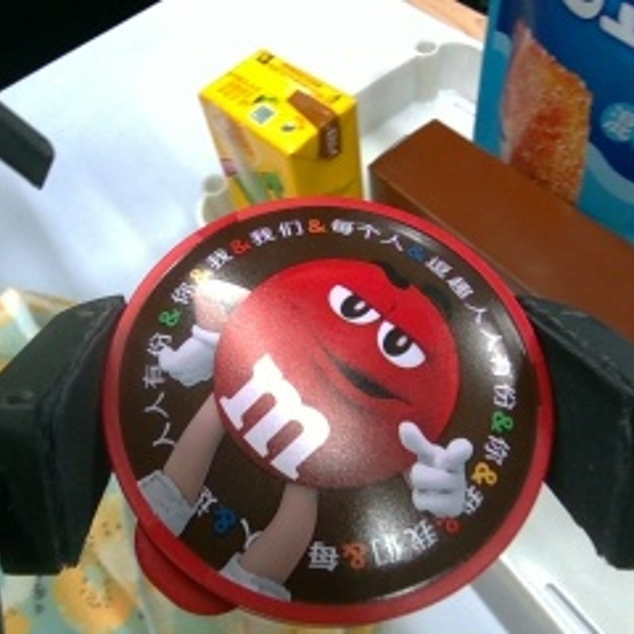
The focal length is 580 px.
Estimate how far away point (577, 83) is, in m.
0.227
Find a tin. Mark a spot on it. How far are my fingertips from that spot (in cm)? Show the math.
Where the fingertips would meet: pixel (329, 350), depth ~ 11.2 cm
Tin: pixel (326, 410), depth ~ 8.3 cm
Ahead = object depth - fingertip depth = 8.3 - 11.2 = -2.9 cm
Right of the fingertips ~ -0.3 cm
Down from the fingertips ~ 0.7 cm
Straight-line distance = sqrt(ahead**2 + right**2 + down**2) = sqrt((-2.9)**2 + (-0.3)**2 + 0.7**2) = 3.0 cm
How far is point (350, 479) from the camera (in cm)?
7.9
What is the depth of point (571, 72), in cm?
22.6
